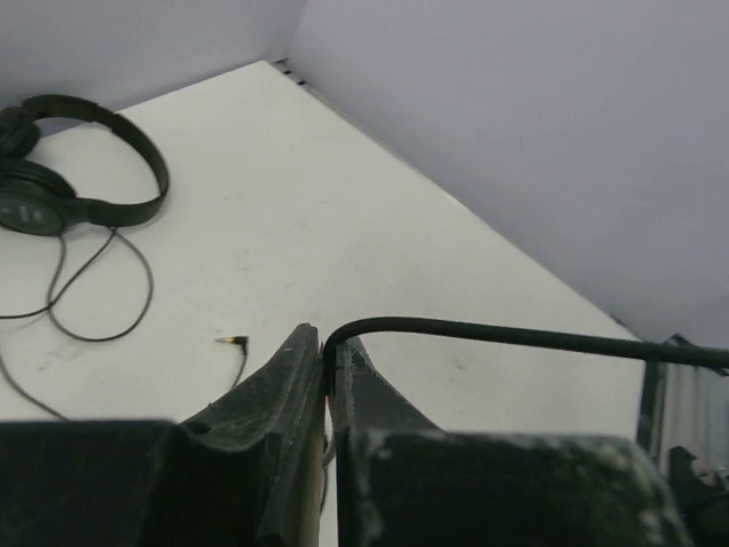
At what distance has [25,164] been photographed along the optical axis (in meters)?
0.384

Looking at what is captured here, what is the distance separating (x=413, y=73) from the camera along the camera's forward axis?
0.733m

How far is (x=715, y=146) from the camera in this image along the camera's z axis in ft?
1.984

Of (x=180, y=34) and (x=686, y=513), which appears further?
(x=180, y=34)

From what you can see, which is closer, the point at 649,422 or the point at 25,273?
the point at 25,273

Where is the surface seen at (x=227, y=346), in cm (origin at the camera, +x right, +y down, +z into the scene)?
(-12.2, 6.5, 43.7)

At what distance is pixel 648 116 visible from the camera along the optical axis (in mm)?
621

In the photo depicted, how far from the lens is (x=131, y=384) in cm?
38.1

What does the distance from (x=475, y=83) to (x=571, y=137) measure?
0.150 metres

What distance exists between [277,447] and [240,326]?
40.4cm

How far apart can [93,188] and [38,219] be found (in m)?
0.084

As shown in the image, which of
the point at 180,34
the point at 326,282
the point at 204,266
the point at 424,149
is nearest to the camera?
the point at 204,266

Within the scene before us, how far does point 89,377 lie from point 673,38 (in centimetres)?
68.8

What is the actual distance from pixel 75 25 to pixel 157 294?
0.865 feet

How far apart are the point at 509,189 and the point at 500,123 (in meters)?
0.100

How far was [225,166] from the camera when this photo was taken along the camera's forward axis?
1.892 ft

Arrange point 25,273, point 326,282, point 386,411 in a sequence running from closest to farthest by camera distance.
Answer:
point 386,411 → point 25,273 → point 326,282

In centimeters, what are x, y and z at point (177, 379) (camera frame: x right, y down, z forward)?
(-15.4, 8.7, 39.9)

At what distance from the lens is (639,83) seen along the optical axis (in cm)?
60.8

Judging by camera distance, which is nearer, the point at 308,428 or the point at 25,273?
the point at 308,428

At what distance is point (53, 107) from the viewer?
47.7cm

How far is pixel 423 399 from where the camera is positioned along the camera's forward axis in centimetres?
49.0

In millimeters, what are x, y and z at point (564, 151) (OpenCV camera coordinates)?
(273, -166, 688)
